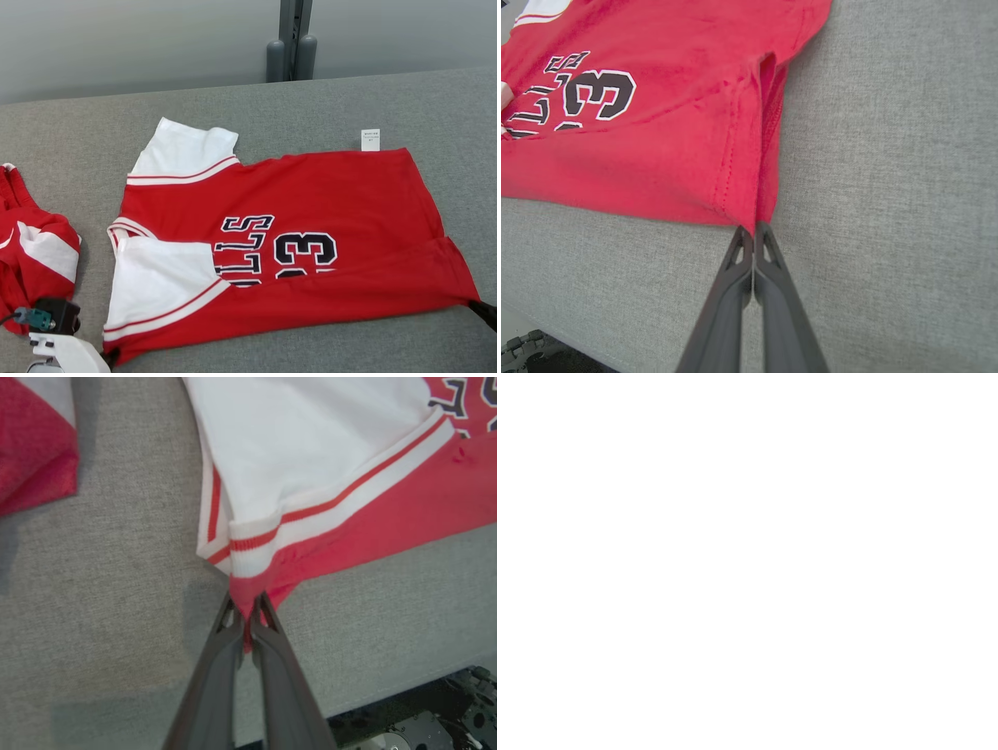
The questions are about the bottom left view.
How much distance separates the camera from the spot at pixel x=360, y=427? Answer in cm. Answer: 14.6 centimeters
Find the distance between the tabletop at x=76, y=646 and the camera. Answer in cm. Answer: 12.0 centimeters
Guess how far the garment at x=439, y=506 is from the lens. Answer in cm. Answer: 16.4 centimeters
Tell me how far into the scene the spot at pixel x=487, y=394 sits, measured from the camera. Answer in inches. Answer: 6.5 inches
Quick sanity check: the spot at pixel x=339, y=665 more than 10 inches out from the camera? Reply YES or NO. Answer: NO
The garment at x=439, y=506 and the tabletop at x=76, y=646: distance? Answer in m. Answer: 0.230 meters
